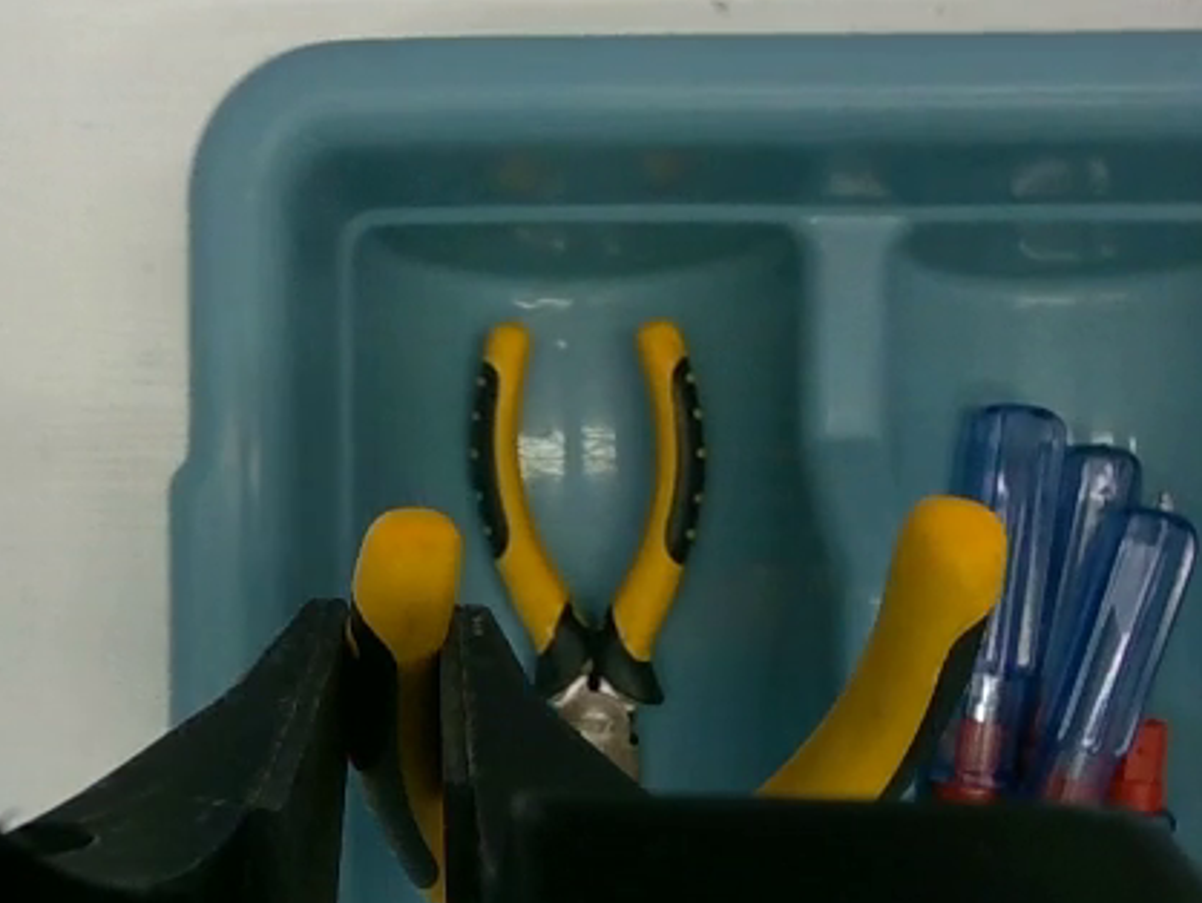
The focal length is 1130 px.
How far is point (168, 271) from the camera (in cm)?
30.5
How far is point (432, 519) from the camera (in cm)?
13.0
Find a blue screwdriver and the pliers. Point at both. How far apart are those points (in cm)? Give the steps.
Blue screwdriver: pixel (1125, 611), depth ≈ 26.2 cm
Pliers: pixel (593, 668), depth ≈ 28.5 cm
Gap across the image ≈ 12.4 cm
Depth gap = 28.5 − 26.2 = 2.3 cm
Straight-line distance = √(gap across the image² + depth gap²) = √(12.4² + 2.3²) = 12.6 cm
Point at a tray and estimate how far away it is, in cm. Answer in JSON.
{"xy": [887, 231], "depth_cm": 24.4}
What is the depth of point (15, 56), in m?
0.31
